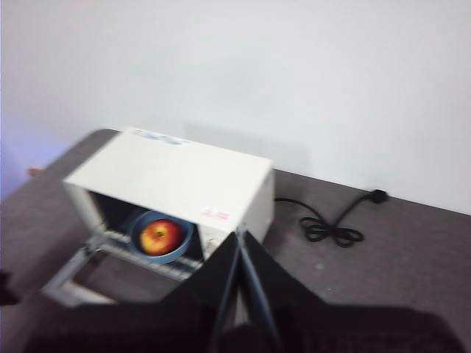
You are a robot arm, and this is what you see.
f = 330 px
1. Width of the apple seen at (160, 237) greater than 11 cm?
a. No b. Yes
a
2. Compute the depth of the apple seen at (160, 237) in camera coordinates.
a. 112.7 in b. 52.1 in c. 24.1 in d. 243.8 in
c
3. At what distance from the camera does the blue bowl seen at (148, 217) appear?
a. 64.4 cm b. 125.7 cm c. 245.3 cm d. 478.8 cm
a
